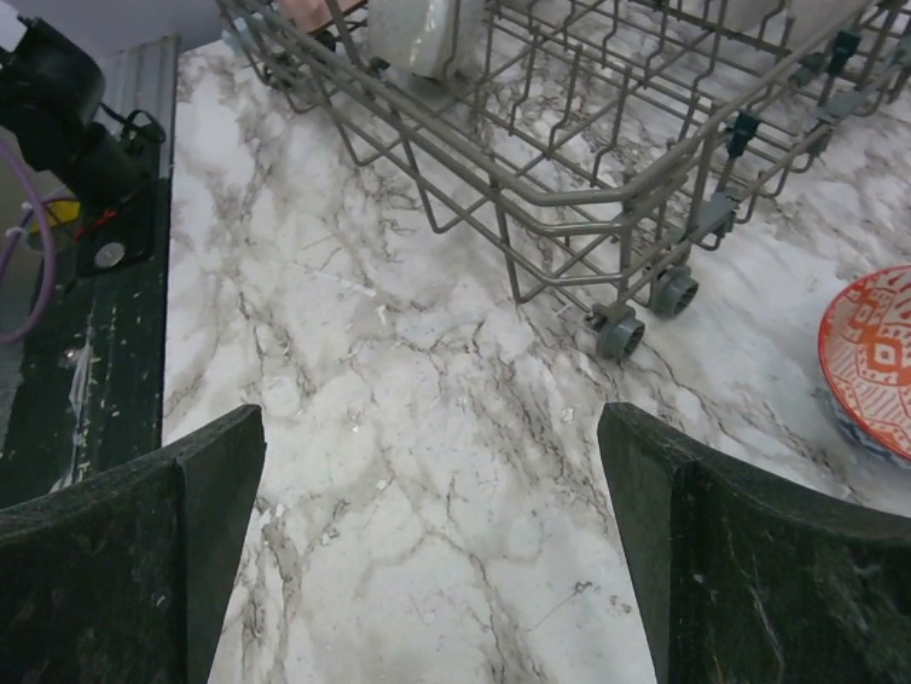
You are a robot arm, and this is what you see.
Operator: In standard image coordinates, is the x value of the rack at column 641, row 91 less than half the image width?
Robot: No.
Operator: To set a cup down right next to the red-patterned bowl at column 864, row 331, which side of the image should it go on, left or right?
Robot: Right.
